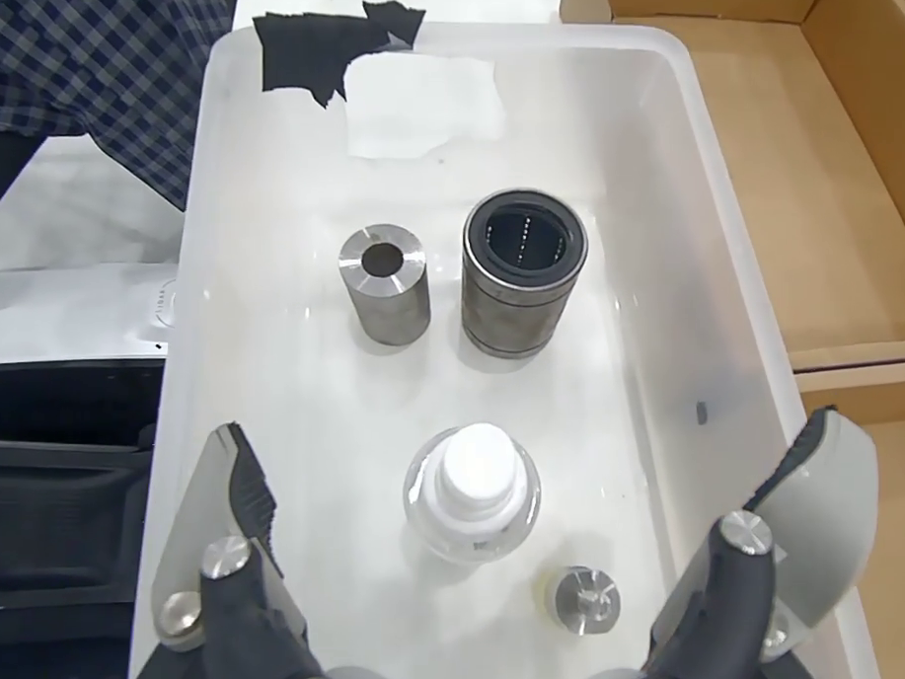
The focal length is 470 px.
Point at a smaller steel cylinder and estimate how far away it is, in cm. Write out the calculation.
Pixel: (385, 259)
Endpoints: (367, 227), (414, 339)
Span in pixels = √((414 − 367)² + (339 − 227)²) = 121 px
True span ≈ 5.8 cm
Depth = focal length × true span / span in pixels = 470 × 5.8 / 121 = 22.5 cm
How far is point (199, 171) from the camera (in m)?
0.157
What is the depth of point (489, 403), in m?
0.244
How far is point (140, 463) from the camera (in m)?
0.520
